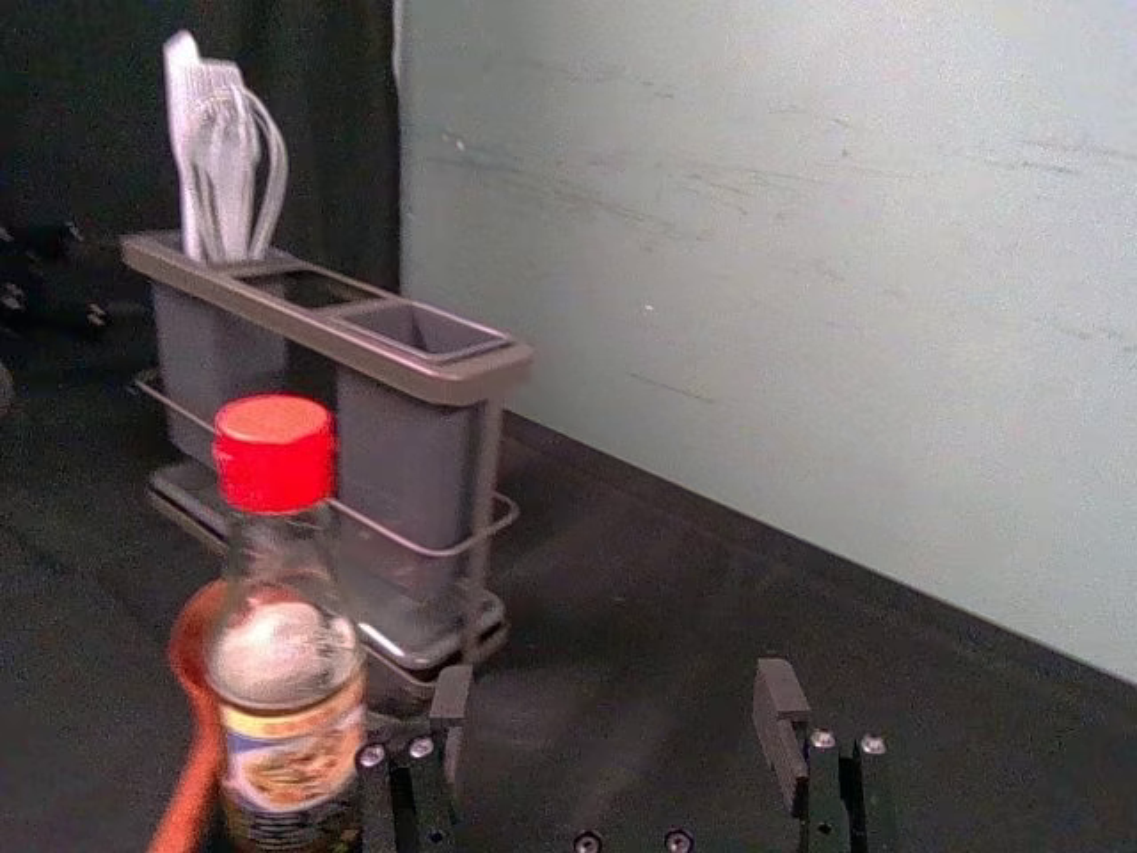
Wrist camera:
For the red cap at 274,443, the width is 2.9 cm.
In this image, the depth of the red cap at 274,443 is roughly 17.6 cm.
